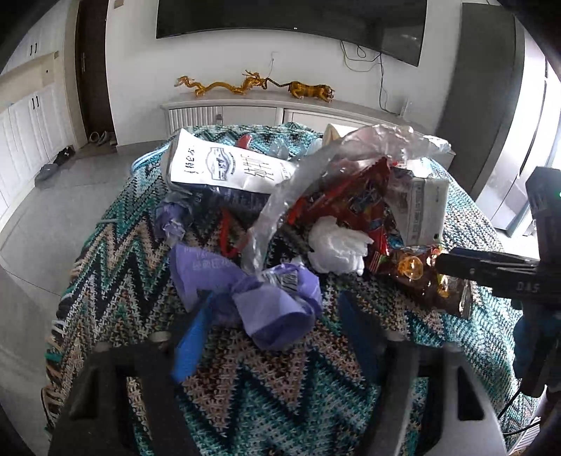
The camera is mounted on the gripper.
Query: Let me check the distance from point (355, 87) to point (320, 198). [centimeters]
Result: I get 133.1 cm.
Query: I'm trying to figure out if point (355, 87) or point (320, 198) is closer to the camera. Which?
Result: Point (320, 198) is in front.
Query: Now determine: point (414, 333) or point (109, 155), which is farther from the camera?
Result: It would be point (109, 155).
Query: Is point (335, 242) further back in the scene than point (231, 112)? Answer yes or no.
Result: no
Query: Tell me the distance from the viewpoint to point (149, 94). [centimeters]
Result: 98.2 cm from the camera.
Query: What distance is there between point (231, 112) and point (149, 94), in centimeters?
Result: 68.4 cm
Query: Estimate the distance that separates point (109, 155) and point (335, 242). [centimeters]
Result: Best guess: 194.1 cm.
